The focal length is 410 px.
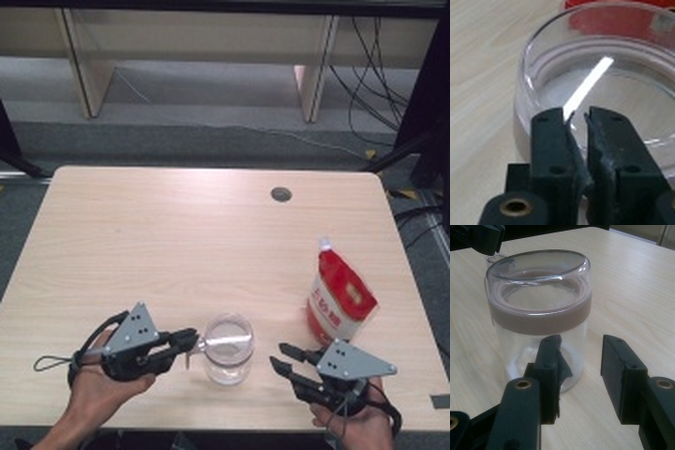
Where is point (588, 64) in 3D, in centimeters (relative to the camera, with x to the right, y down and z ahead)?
(1.0, -2.0, 16.5)

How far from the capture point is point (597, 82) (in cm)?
16.3

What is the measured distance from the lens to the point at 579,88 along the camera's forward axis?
0.521ft

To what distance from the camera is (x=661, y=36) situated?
16.8 cm

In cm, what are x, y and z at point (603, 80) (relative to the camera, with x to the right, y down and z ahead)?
(1.6, -1.3, 16.4)

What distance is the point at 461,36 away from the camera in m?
0.33

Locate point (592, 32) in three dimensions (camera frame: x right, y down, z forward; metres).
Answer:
(0.012, -0.033, 0.166)

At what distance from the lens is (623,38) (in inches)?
6.63

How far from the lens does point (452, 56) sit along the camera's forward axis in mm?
312

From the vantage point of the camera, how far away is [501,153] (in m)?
0.25

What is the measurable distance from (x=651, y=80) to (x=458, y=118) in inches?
5.76

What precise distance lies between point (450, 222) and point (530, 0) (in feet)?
0.78

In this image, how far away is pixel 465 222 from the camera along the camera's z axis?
212mm

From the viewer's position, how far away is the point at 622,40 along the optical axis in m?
0.17
